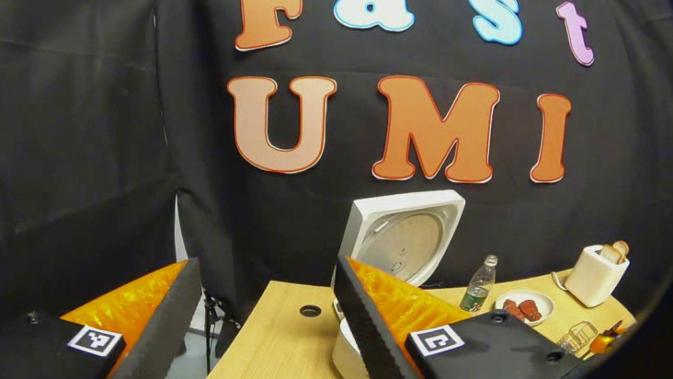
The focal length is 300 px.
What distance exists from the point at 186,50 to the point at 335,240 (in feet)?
2.706

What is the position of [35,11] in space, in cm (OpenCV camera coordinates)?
(-57.6, -38.3, 23.2)

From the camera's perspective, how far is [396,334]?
0.298 feet

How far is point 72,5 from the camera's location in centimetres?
33.0

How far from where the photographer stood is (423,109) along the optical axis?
71.4 cm

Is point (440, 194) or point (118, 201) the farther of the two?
point (118, 201)

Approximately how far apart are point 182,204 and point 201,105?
0.389 m

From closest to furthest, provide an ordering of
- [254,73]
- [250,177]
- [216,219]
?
1. [254,73]
2. [250,177]
3. [216,219]

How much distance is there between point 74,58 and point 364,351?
0.753m

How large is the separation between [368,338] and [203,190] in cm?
91.4

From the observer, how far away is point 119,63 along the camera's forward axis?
1.811 ft

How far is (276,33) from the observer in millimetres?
706

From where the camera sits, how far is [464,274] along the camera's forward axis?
823mm

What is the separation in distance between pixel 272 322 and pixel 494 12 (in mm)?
1133

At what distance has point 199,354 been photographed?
1128 millimetres

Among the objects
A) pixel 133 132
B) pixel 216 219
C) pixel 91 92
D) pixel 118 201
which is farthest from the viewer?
pixel 216 219

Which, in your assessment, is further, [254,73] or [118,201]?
[254,73]

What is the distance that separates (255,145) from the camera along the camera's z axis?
2.645ft

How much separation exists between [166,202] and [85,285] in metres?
0.425

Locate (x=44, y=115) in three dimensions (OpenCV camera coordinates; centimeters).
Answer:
(-54.6, -13.7, 33.2)

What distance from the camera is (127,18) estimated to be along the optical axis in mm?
550

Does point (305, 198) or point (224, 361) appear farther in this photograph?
point (305, 198)

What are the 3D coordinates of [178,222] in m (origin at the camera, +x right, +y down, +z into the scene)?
(-0.533, 0.146, 0.906)
